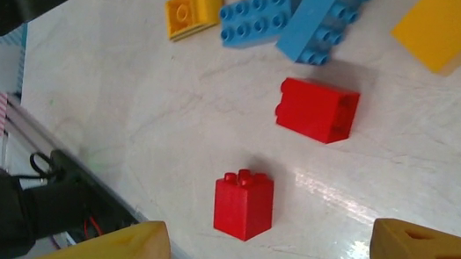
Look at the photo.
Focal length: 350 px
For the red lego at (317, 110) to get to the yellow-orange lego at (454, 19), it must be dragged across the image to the right.
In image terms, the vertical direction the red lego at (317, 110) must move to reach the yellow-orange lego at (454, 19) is up.
